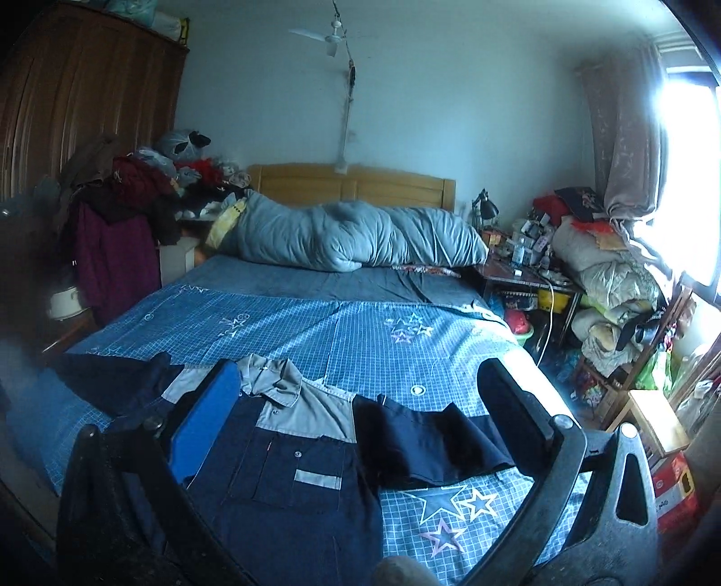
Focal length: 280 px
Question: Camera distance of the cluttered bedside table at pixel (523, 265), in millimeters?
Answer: Around 1467 millimeters

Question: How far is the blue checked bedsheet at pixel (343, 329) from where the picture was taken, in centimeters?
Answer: Around 83 centimeters

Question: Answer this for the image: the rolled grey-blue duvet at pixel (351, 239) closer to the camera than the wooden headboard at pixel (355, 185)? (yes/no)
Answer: Yes

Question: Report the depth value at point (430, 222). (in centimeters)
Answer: Around 142 centimeters

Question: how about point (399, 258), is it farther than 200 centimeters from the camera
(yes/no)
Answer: No

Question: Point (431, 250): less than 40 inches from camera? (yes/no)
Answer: No

